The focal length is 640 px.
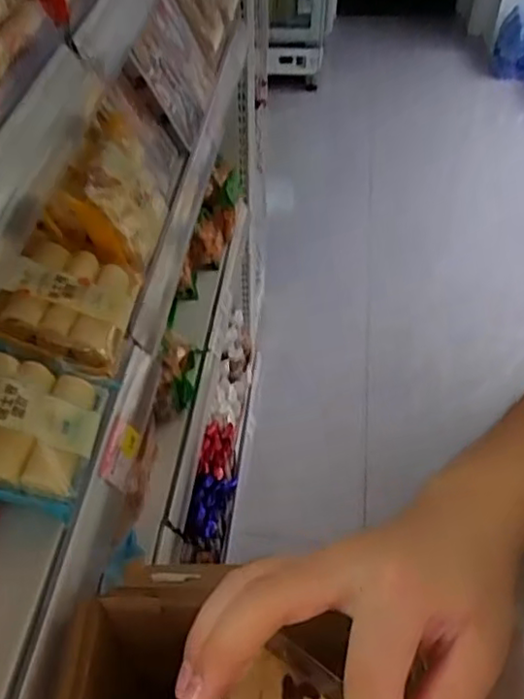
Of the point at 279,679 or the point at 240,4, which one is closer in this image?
the point at 279,679

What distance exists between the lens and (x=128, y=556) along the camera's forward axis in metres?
0.815

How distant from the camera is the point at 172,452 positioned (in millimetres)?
1023

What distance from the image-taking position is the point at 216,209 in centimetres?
131.6

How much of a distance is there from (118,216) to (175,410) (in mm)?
434

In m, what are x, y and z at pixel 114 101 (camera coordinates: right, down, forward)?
(-0.165, -0.267, 0.725)

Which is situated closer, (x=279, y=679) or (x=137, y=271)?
(x=279, y=679)

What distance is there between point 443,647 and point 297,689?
0.209 feet

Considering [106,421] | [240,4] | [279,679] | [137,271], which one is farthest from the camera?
[240,4]

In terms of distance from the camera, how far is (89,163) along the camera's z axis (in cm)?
67.1

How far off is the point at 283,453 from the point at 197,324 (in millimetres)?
1125

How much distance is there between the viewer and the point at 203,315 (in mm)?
1291

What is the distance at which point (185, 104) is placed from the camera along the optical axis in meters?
0.945

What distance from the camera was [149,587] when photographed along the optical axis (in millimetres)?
484

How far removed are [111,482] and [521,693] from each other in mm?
384

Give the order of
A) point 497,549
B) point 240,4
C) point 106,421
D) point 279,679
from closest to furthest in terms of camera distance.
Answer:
1. point 279,679
2. point 497,549
3. point 106,421
4. point 240,4

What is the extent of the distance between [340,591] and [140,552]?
0.624 meters

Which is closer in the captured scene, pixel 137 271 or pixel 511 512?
pixel 511 512

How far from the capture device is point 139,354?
2.227 ft

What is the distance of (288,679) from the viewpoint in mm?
264

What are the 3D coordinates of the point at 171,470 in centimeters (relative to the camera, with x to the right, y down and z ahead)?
(-14.7, 19.6, 100.3)

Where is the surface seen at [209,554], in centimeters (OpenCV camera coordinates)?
(-11.5, 44.0, 132.2)

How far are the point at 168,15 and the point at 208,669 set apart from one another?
0.878m
